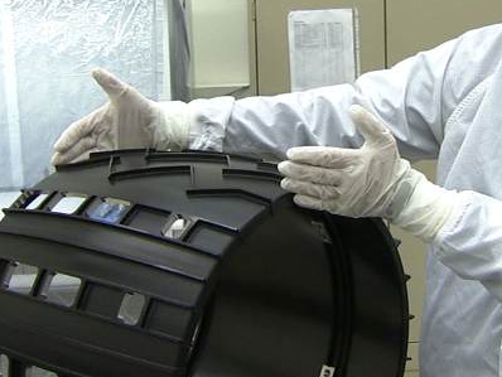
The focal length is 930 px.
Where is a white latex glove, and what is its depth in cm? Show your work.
Position in the image: (367, 180)
Edge pixels: (286, 155), (452, 208)
Size in pixels = sqrt((452 - 286)**2 + (208 - 155)**2) = 174 px
Real size ~ 19.9 cm
Distance from the camera = focal length * real size / size in pixels = 930 * 19.9 / 174 = 106.4 cm
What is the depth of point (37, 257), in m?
1.01
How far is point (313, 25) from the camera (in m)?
2.26
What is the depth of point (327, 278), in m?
1.29
